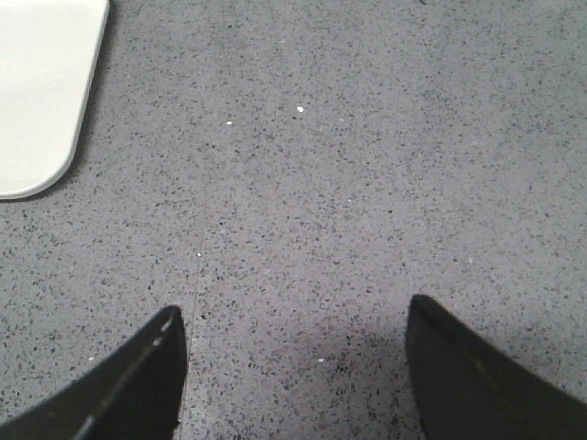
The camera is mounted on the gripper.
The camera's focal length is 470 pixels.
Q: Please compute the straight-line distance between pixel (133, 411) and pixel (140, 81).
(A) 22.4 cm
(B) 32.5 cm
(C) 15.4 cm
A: B
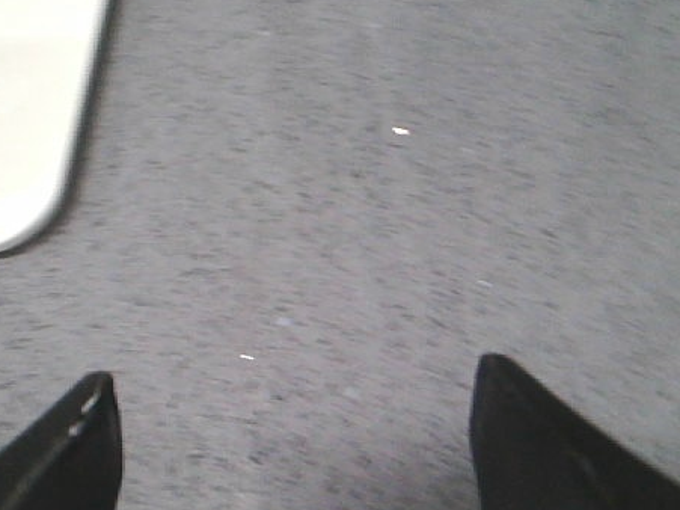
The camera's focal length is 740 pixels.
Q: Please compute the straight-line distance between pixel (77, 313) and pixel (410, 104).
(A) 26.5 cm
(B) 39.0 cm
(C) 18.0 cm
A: C
